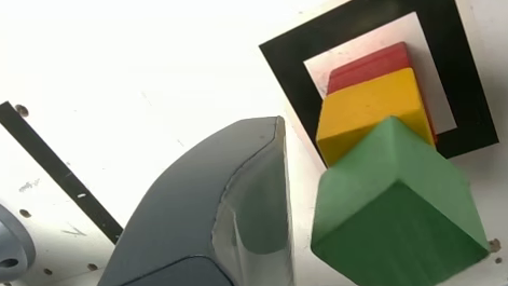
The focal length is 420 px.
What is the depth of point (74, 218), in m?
0.328
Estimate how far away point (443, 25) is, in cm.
20.5
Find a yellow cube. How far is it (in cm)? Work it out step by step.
Position in the image: (359, 106)
Opposite edges: (316, 136), (423, 105)
Size in pixels = sqrt((423 - 316)^2 + (136 - 105)^2) = 111 px
Actual size: about 4.0 cm
Distance from the camera = focal length * actual size / size in pixels = 420 * 4.0 / 111 = 15.1 cm
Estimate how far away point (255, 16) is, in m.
0.217
